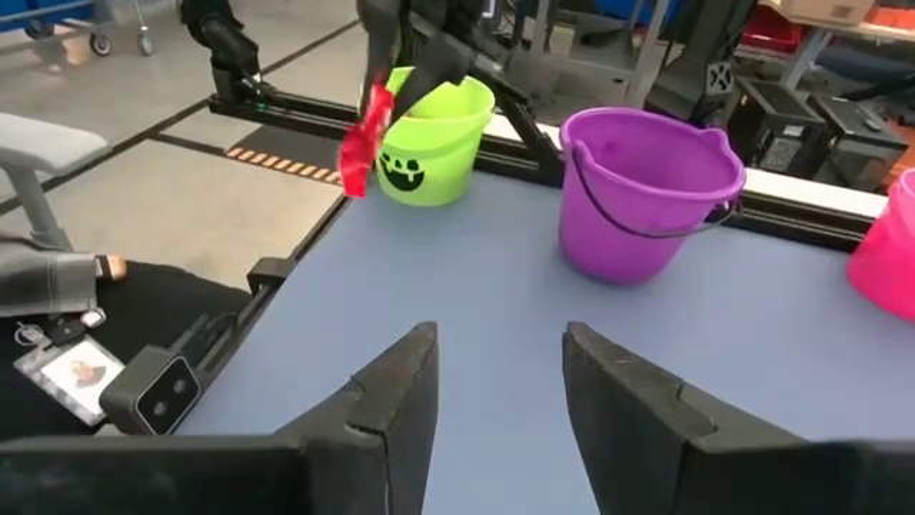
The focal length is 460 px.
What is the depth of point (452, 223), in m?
0.523
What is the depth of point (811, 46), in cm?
241.4
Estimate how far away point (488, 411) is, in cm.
35.2
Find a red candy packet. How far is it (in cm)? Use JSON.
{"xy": [360, 145], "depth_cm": 28.5}
